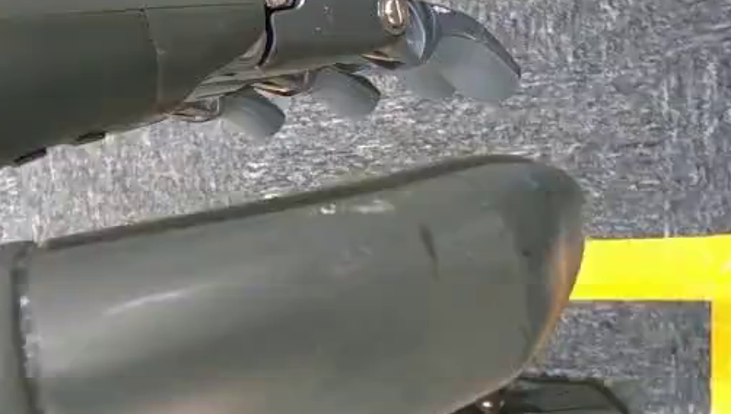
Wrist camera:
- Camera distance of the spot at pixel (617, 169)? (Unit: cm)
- approximately 60 cm
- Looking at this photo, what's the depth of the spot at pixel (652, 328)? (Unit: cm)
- approximately 60 cm
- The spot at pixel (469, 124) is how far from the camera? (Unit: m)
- approximately 0.67 m
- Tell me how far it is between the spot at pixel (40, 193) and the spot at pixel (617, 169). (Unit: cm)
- approximately 87 cm
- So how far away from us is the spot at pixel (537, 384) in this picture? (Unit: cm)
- approximately 65 cm
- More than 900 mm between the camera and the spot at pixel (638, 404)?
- no
